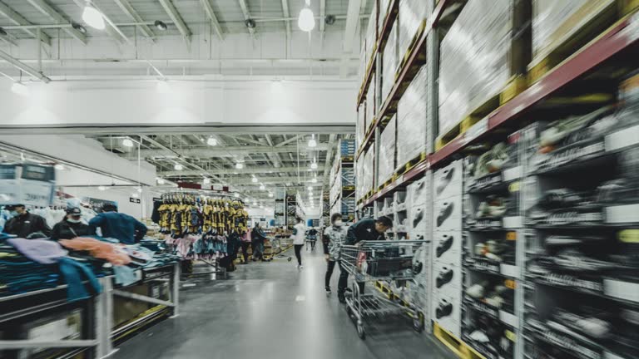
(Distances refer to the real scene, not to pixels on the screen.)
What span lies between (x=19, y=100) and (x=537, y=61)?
494 inches

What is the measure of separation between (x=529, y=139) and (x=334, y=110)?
23.4 ft

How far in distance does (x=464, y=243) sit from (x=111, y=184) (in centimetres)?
1749

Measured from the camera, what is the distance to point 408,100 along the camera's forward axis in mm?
3877

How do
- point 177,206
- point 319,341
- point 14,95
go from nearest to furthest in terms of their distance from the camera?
point 319,341
point 177,206
point 14,95

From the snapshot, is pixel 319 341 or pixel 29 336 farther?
pixel 319 341

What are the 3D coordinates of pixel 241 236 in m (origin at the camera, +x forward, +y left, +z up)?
(9.60, 2.72, -1.99)

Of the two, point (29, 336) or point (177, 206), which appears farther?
point (177, 206)

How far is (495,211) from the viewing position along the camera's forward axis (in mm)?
2186

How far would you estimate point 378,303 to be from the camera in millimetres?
4645

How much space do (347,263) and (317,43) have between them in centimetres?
721

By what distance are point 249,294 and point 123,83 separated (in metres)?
7.62

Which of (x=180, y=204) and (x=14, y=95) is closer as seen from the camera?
(x=180, y=204)

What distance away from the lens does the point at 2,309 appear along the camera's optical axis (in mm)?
2047

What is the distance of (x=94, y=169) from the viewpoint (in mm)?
12438

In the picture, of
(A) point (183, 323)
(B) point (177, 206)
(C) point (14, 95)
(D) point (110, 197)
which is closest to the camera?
(A) point (183, 323)

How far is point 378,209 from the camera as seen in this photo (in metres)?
5.75

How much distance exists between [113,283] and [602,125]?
14.1ft

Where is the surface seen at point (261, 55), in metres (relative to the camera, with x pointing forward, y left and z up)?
(8.73, 1.84, 3.96)

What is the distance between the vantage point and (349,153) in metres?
10.2

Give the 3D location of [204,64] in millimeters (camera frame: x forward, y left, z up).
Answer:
(9367, 3932, 3932)

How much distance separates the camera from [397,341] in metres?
3.12

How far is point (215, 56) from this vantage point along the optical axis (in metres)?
8.88
